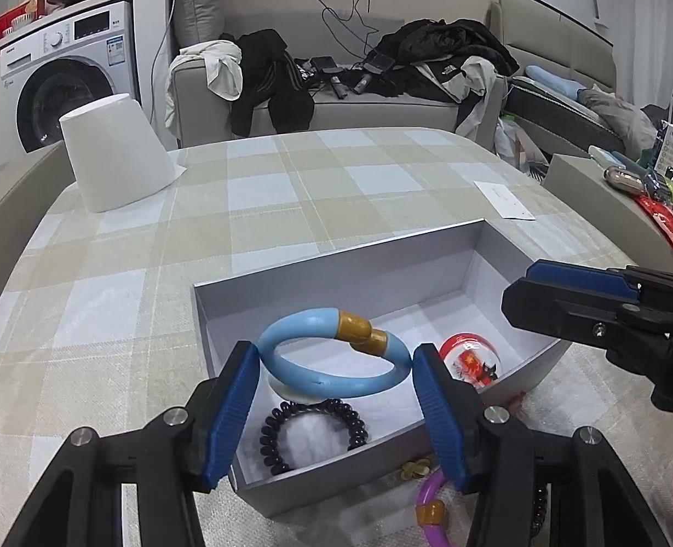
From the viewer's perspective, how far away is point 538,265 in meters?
0.142

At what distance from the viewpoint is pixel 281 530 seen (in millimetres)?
119

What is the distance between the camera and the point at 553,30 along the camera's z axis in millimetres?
1625

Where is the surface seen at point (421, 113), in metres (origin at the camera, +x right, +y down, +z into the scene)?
(0.334, -0.628, 1.190)

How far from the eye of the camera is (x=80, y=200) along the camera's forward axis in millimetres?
339

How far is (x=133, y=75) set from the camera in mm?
935

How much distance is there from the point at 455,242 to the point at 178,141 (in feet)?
3.728

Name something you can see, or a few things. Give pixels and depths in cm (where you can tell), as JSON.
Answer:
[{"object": "black spiral hair tie", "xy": [314, 435]}, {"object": "light-blue bangle", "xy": [328, 385]}, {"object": "paper slip", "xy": [503, 199], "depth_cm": 37.0}, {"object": "open grey box", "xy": [350, 273], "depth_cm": 18.3}, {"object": "red badge", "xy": [470, 361], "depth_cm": 18.3}, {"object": "white paper roll", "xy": [114, 161], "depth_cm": 29.5}]

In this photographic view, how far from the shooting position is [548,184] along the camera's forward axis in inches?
17.06

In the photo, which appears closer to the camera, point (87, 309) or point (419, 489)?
point (419, 489)

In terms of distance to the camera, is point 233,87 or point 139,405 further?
point 233,87

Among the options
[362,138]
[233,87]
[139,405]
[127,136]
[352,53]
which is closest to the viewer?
[139,405]

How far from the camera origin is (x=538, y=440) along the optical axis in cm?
6.8

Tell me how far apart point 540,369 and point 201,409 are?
0.157 m

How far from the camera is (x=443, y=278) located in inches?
8.80

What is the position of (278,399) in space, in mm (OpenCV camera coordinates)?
(-31, 69, 172)

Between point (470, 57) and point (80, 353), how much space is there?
5.083ft

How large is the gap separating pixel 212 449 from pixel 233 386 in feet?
0.078
